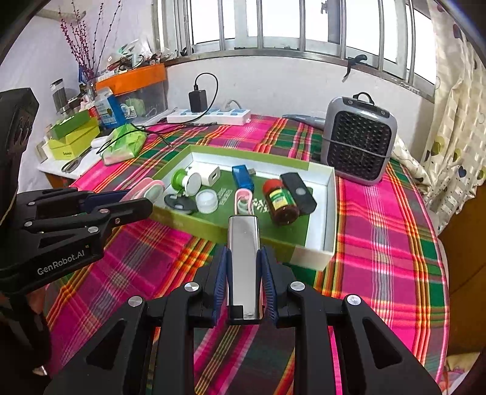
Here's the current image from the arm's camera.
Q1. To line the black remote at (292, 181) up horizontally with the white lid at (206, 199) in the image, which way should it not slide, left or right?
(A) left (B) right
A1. (B) right

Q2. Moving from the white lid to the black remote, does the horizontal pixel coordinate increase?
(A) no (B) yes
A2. (B) yes

